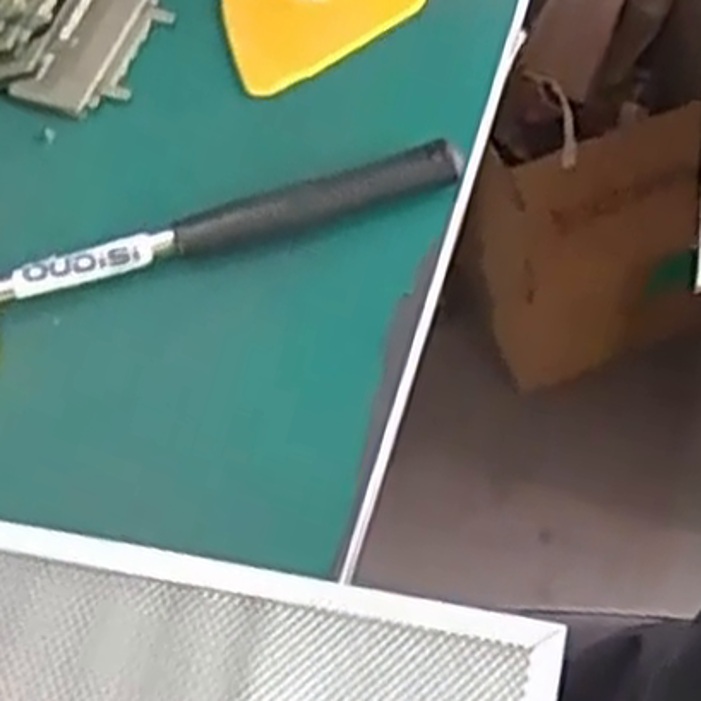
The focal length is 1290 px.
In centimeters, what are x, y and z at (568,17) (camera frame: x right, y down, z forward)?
(20.7, -31.4, 125.2)

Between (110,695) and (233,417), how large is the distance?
17.0 centimetres

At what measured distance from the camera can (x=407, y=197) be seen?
58.6 centimetres

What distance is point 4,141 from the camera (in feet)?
2.07

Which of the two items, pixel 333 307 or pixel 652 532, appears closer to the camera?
pixel 333 307

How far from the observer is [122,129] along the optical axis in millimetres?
630

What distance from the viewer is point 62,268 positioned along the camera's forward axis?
22.42 inches

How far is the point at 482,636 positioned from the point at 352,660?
0.167 ft

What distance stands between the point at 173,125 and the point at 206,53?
47 millimetres

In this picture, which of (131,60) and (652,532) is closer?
(131,60)

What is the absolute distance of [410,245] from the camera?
0.60 meters

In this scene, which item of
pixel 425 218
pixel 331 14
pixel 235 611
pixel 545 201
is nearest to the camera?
pixel 235 611

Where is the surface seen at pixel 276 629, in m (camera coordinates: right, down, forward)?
(-0.029, 0.108, 0.491)

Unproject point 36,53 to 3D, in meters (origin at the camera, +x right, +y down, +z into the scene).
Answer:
(-0.148, -0.139, 0.625)

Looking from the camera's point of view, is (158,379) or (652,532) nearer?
(158,379)

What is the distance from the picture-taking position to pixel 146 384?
602 millimetres

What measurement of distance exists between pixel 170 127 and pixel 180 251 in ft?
0.27

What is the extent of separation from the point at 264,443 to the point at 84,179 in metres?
0.15

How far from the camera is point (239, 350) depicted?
2.001 ft

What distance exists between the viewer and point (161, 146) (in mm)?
632

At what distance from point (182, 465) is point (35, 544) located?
125mm

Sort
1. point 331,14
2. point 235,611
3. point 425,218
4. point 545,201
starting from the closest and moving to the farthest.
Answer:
point 235,611
point 425,218
point 331,14
point 545,201

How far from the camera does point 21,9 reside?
24.89 inches
